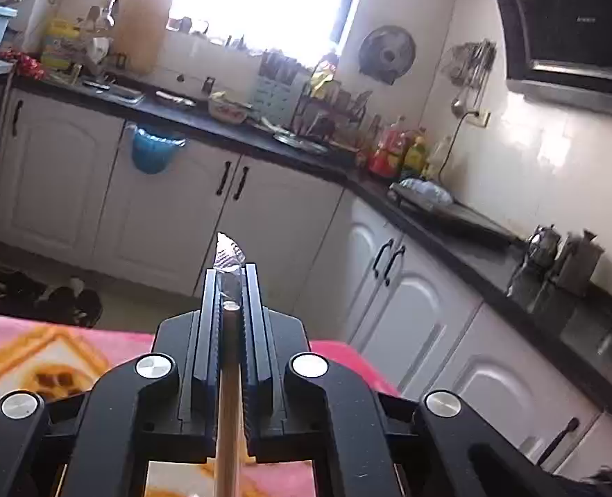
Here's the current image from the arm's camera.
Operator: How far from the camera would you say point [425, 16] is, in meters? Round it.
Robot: Approximately 1.96 m.
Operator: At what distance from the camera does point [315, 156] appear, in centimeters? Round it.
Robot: Roughly 162 cm.
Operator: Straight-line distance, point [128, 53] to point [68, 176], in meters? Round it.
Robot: My estimate is 0.70 m.
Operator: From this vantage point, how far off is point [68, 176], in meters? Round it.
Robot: That's 1.29 m.
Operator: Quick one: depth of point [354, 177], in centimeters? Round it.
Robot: It's 156 cm away.
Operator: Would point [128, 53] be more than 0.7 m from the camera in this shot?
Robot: yes
